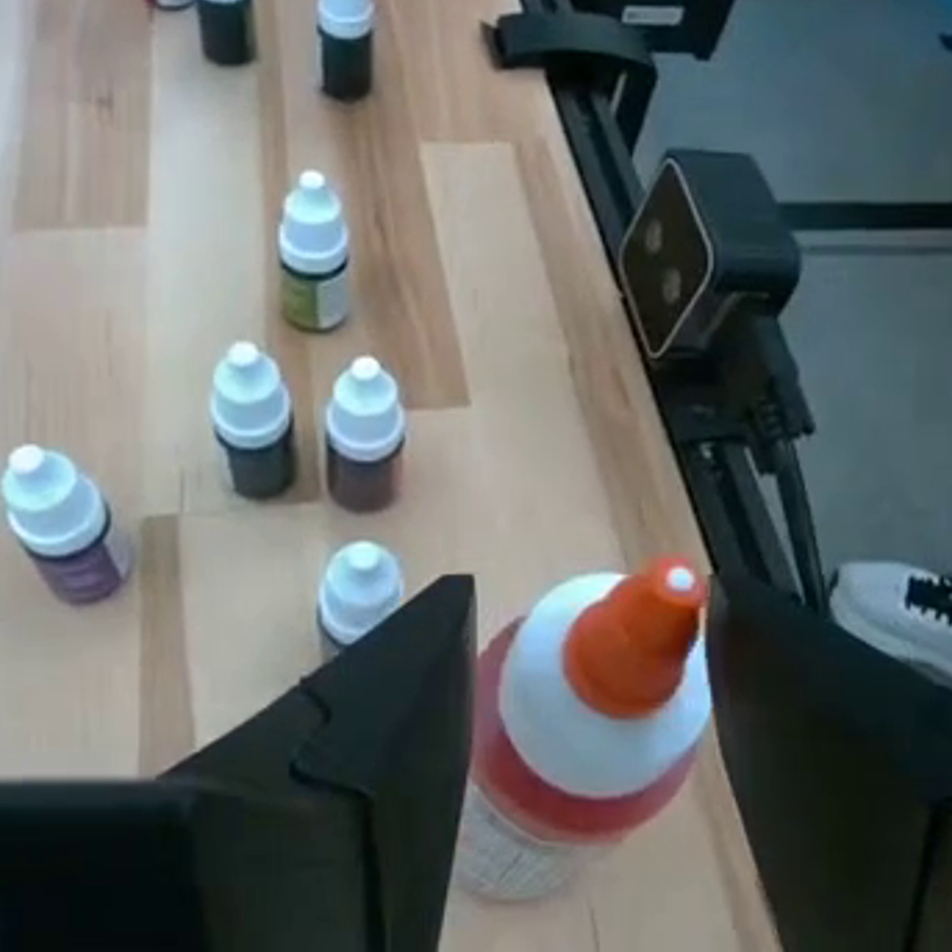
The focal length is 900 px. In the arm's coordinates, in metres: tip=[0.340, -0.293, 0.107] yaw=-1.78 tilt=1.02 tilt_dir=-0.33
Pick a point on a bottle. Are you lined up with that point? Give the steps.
Bottle: at (56, 509)
Spot straight below the gripper: (599, 616)
Offset right in the picture ≈ -0.091 m
Offset up in the picture ≈ 0.048 m
Picture right, in the arm's axes = (cos(yaw), sin(yaw)) = (cos(-1.78), sin(-1.78)) = (-0.208, -0.978)
Picture up, in the arm's axes = (-sin(yaw), cos(yaw)) = (0.978, -0.208)
Move = offset right × picture right + offset up × picture up = -0.091 × (-0.208, -0.978) + 0.048 × (0.978, -0.208) = (0.066, 0.079) m
New position = tip + move = (0.340, -0.293) + (0.066, 0.079) = (0.406, -0.214) m
Length of the move = √(0.066² + 0.079²) = 0.103 m
Lined up (within 0.02 m)? 0.103 ≥ 0.02, so no
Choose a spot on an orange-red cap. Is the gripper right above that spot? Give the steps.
Orange-red cap: at (631, 636)
Spot straight below the gripper: (599, 616)
Offset right in the picture ≈ 0.001 m
Offset up in the picture ≈ -0.006 m
Picture right, in the arm's axes = (cos(yaw), sin(yaw)) = (cos(-1.78), sin(-1.78)) = (-0.208, -0.978)
Picture up, in the arm's axes = (-sin(yaw), cos(yaw)) = (0.978, -0.208)
Move = offset right × picture right + offset up × picture up = 0.001 × (-0.208, -0.978) + (-0.006) × (0.978, -0.208) = (-0.006, 0.000) m
New position = tip + move = (0.340, -0.293) + (-0.006, 0.000) = (0.334, -0.293) m
Length of the move = √((-0.006)² + 0.000²) = 0.006 m
Lined up (within 0.02 m)? 0.006 < 0.02, so yes
